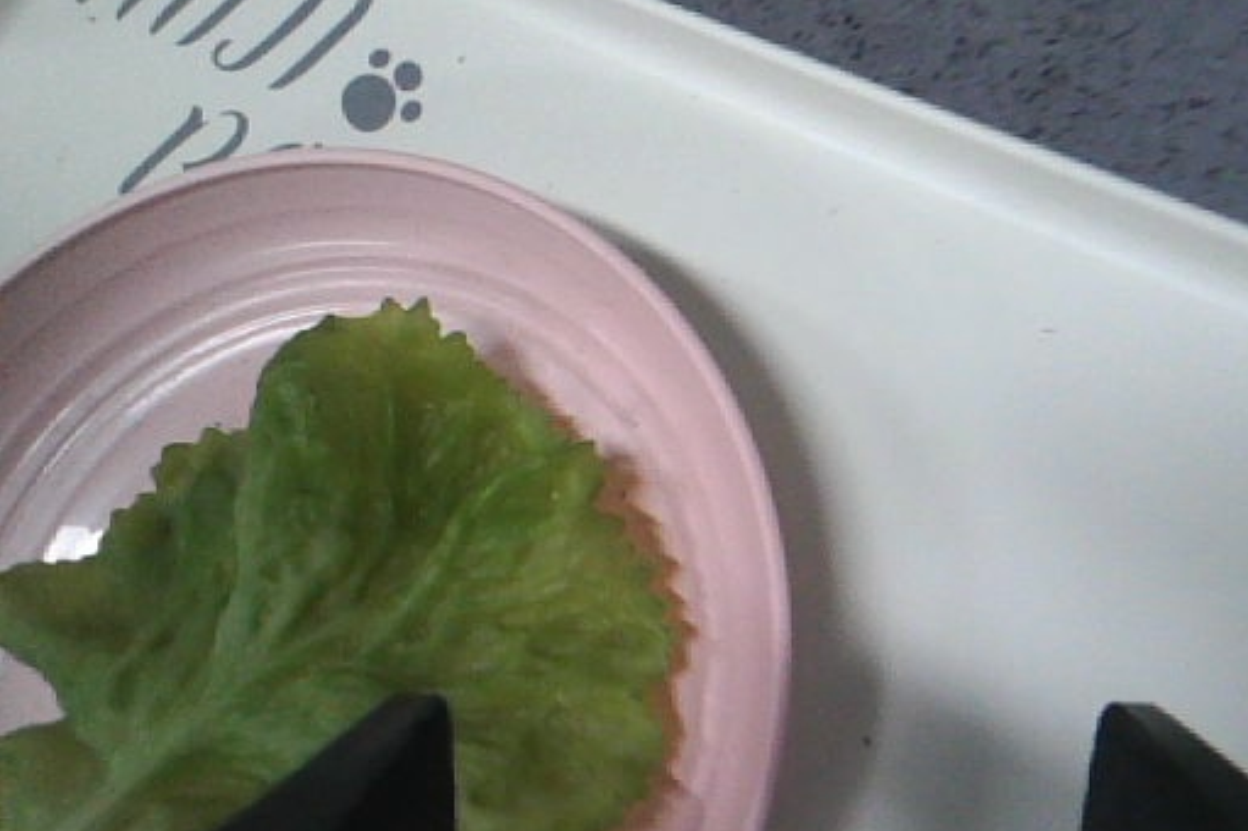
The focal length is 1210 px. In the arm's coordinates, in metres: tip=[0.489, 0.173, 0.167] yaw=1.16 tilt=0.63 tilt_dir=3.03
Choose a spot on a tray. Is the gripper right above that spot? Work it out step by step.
Tray: pixel (1102, 446)
Going straight down, the gripper lands at: (880, 782)
Offset right in the image: about 0.041 m
Offset up in the image: about 0.061 m
Image right, in the arm's axes = (cos(yaw), sin(yaw)) = (cos(1.16), sin(1.16)) = (0.399, 0.917)
Image up, in the arm's axes = (-sin(yaw), cos(yaw)) = (-0.917, 0.399)
Move = offset right * image right + offset up * image up = 0.041 * (0.399, 0.917) + 0.061 * (-0.917, 0.399) = (-0.040, 0.062) m
New position = tip + move = (0.489, 0.173) + (-0.040, 0.062) = (0.449, 0.235) m
Distance to move = sqrt((-0.040)^2 + 0.062^2) = 0.074 m
Lined up (within 0.02 m)? 0.074 >= 0.02, so no
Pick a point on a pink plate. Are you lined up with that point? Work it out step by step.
Pink plate: pixel (140, 328)
Going straight down, the gripper lands at: (880, 782)
Offset right in the image: about -0.155 m
Offset up in the image: about 0.091 m
Image right, in the arm's axes = (cos(yaw), sin(yaw)) = (cos(1.16), sin(1.16)) = (0.399, 0.917)
Image up, in the arm's axes = (-sin(yaw), cos(yaw)) = (-0.917, 0.399)
Move = offset right * image right + offset up * image up = -0.155 * (0.399, 0.917) + 0.091 * (-0.917, 0.399) = (-0.145, -0.106) m
New position = tip + move = (0.489, 0.173) + (-0.145, -0.106) = (0.344, 0.067) m
Distance to move = sqrt((-0.145)^2 + (-0.106)^2) = 0.180 m
Lined up (within 0.02 m)? 0.180 >= 0.02, so no
